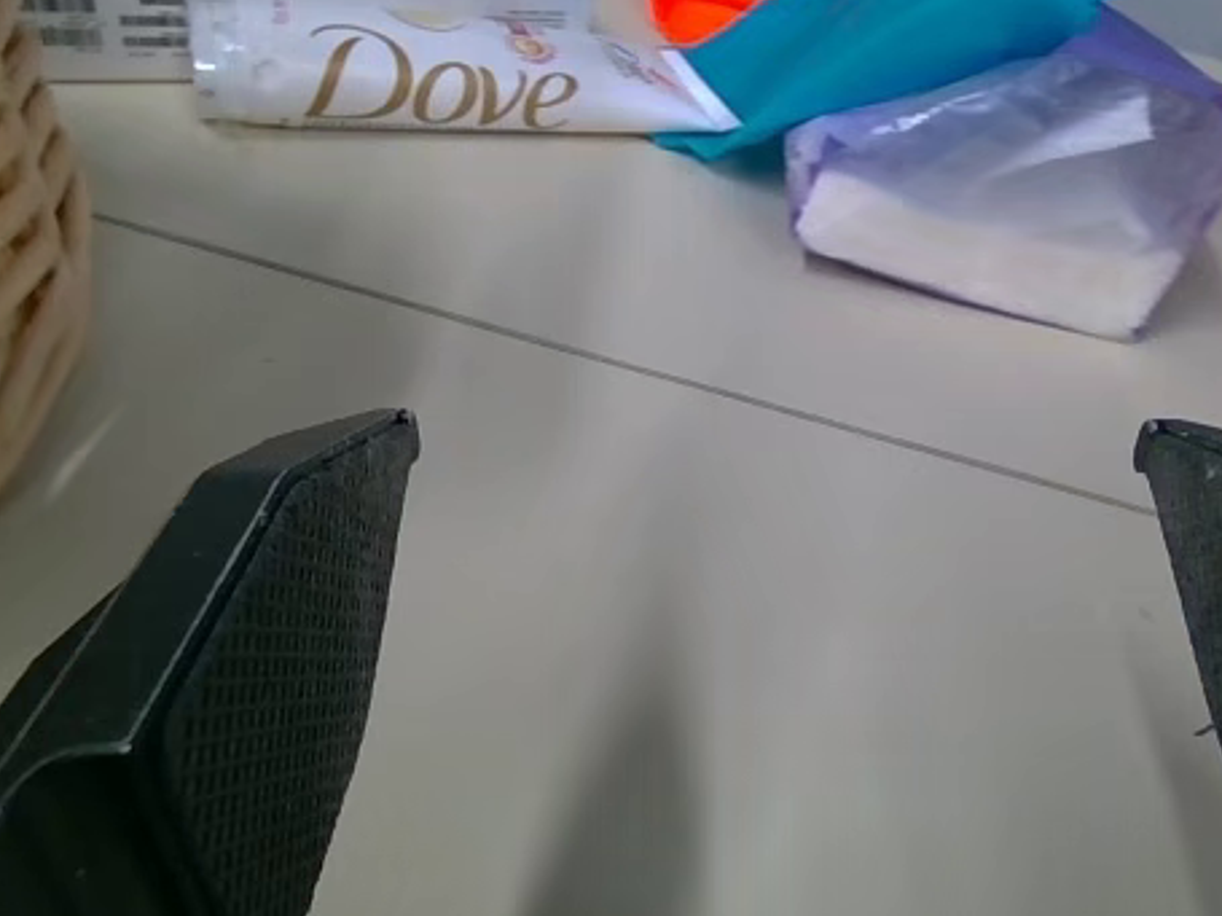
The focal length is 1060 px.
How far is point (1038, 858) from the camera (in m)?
0.14
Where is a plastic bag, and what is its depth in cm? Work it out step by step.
Location: (1048, 192)
Edge pixels: (977, 305), (1038, 60)
Apparent size = √((1038 - 977)² + (305 - 60)²) = 252 px
Physical size ≈ 6.0 cm
Distance = focal length × physical size / apparent size = 1060 × 6.0 / 252 = 25.2 cm
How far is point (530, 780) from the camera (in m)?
0.14
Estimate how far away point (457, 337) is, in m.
0.22
